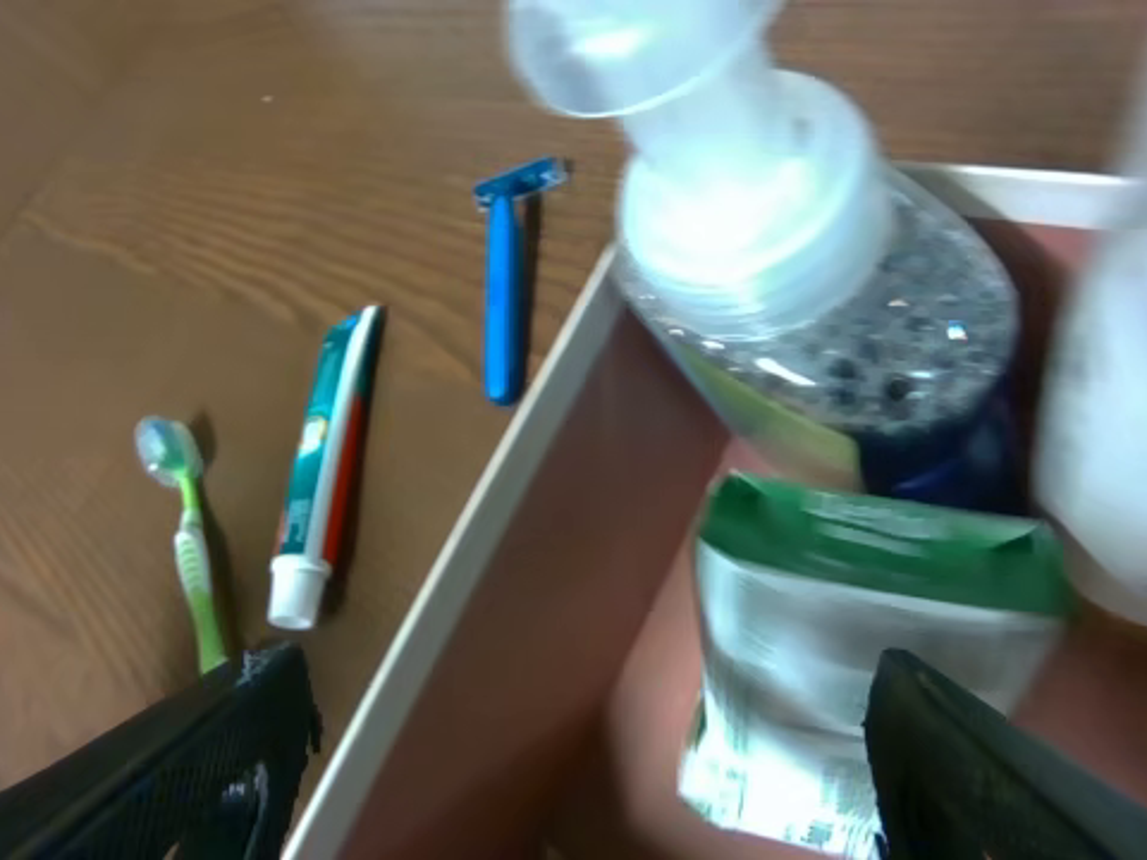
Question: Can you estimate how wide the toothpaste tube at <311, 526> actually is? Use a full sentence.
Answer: The physical width of the toothpaste tube at <311, 526> comes out to 0.025 metres.

